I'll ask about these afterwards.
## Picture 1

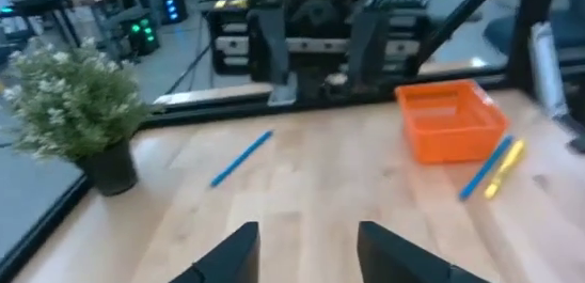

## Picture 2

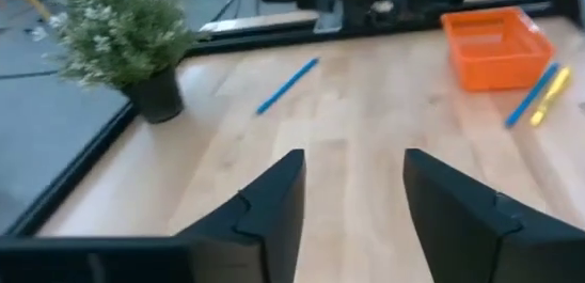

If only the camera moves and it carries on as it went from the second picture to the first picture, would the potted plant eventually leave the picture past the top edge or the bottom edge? The bottom edge
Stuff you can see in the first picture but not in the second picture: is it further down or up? Up
